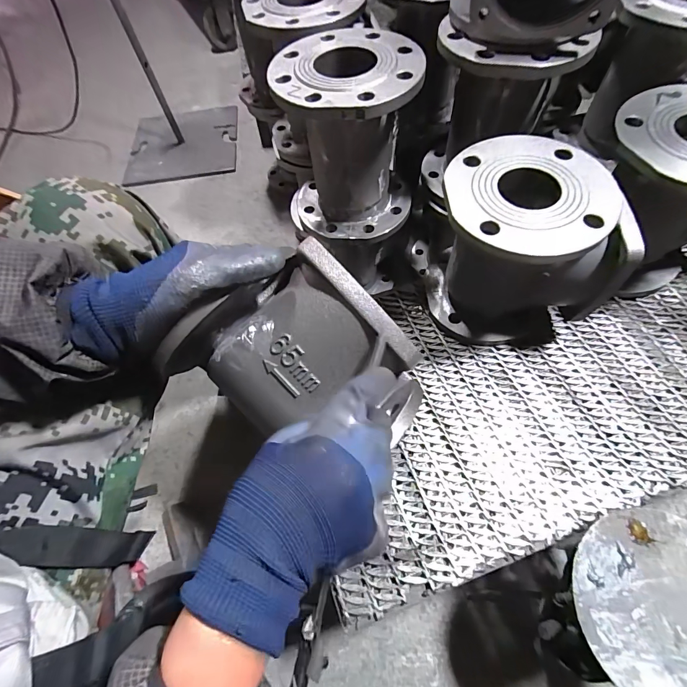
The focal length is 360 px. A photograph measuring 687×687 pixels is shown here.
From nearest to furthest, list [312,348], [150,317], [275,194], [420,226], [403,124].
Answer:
1. [150,317]
2. [312,348]
3. [403,124]
4. [420,226]
5. [275,194]

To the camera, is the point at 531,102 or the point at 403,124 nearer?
the point at 531,102

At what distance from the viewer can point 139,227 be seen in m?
0.342

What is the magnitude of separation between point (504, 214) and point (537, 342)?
0.221 meters

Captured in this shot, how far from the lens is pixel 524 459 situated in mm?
446

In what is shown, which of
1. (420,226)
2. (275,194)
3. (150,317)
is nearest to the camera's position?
(150,317)

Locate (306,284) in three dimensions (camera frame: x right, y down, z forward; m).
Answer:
(-0.032, -0.052, 0.316)

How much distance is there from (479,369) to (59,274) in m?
0.473

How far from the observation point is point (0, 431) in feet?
0.968

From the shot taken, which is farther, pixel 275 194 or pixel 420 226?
pixel 275 194

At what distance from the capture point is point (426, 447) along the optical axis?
462 mm

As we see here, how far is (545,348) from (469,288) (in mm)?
140

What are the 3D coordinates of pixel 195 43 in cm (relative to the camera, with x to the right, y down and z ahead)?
(-61.1, -124.1, 150.1)

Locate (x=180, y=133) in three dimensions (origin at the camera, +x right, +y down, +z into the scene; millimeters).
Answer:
(-521, -672, 1163)

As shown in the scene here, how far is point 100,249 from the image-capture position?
0.311m

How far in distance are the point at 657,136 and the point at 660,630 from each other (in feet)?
1.638

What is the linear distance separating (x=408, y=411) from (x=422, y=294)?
0.294 meters

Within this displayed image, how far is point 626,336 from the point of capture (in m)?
0.507

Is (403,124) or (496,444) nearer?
(496,444)

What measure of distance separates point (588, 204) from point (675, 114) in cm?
17.9

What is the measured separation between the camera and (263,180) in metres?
1.055

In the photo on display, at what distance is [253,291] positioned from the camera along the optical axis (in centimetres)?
33.8

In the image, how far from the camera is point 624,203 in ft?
1.228
